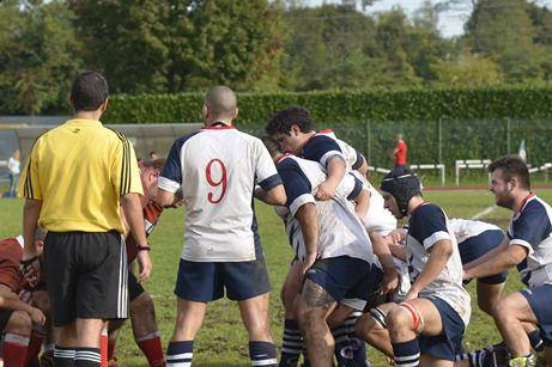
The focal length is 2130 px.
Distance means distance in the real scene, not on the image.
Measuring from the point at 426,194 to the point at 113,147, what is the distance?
5746 cm

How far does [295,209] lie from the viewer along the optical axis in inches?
555

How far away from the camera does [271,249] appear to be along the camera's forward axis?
34.0 meters

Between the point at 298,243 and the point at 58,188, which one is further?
the point at 298,243

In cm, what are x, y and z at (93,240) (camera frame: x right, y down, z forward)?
(-106, 34, 1250)

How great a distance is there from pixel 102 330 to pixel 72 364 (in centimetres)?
161

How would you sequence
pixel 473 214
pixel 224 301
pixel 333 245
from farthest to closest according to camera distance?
pixel 473 214 → pixel 224 301 → pixel 333 245

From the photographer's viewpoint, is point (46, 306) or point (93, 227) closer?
point (93, 227)

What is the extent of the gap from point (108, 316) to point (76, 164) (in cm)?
91

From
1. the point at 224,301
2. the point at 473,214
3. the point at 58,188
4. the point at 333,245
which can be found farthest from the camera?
the point at 473,214

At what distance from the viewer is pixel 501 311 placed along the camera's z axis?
14659mm

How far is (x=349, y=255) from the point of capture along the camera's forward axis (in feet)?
48.6

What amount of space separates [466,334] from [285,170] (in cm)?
578

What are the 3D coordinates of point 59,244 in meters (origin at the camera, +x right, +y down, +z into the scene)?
(-1.27, 0.36, 12.49)

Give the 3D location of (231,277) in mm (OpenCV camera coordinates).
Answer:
(-279, 596, 13455)

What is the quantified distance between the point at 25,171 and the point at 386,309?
2807 mm

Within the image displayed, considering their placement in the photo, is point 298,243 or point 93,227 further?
point 298,243

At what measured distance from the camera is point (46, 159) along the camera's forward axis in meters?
12.6

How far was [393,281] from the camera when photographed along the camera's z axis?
15.3m

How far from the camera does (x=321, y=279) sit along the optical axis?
47.9ft

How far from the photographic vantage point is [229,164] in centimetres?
1336

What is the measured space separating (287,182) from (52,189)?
2108mm

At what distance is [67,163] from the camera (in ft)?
41.1
